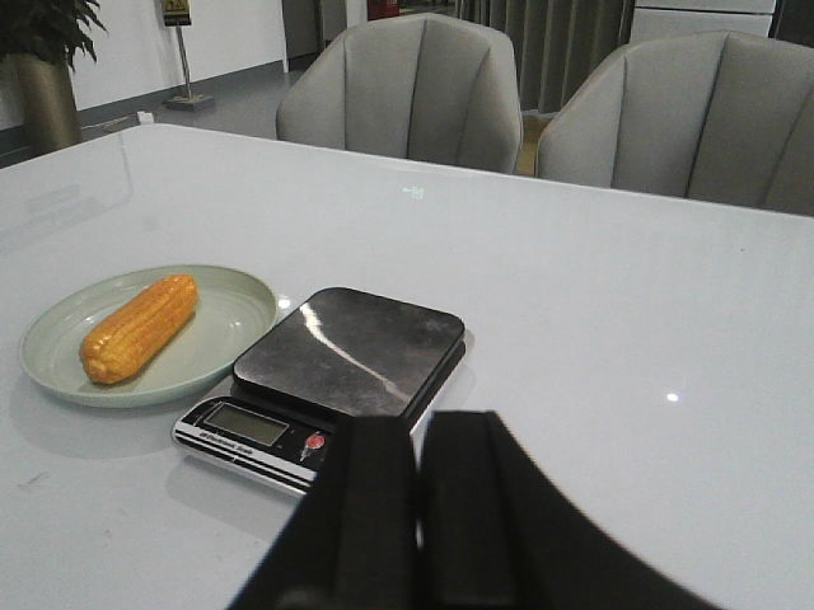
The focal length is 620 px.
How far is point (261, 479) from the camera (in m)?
0.378
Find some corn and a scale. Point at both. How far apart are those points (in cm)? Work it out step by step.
Corn: at (134, 333), depth ≈ 47.8 cm
Scale: at (351, 355), depth ≈ 45.6 cm
Offset across the image ≈ 16.7 cm
Depth offset = 47.8 - 45.6 = 2.2 cm
Total distance = √(offset across the image² + depth offset²) = √(16.7² + 2.2²) = 16.8 cm
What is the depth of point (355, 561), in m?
0.076
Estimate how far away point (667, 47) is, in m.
1.062
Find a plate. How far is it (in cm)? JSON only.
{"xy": [235, 311], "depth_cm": 56.3}
